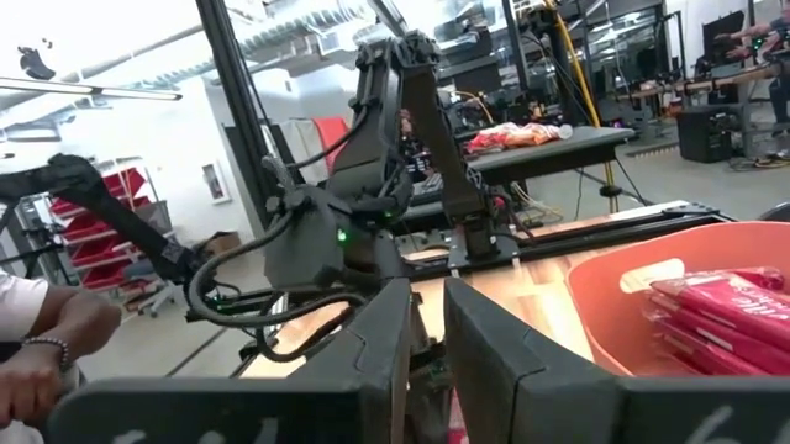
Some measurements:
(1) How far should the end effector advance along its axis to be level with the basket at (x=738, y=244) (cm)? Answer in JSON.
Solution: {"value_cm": 21}
